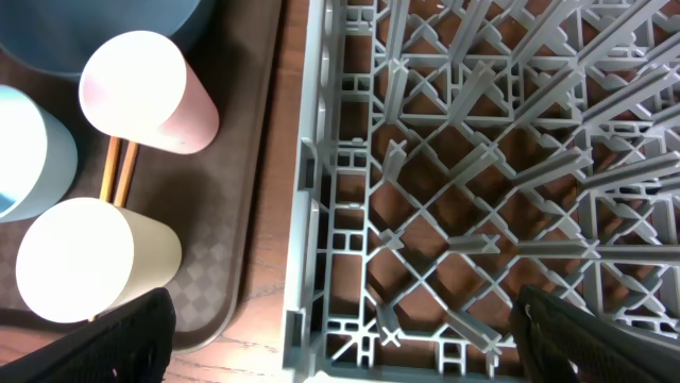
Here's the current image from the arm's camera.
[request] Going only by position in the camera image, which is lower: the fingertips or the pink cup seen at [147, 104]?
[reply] the fingertips
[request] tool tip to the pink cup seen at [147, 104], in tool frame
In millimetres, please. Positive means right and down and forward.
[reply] [-129, -27, +161]
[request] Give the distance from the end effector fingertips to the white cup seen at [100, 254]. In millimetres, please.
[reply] 193
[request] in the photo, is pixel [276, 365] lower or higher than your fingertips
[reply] lower
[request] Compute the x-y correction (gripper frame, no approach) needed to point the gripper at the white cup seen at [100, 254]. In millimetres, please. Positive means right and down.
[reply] [-150, +56]
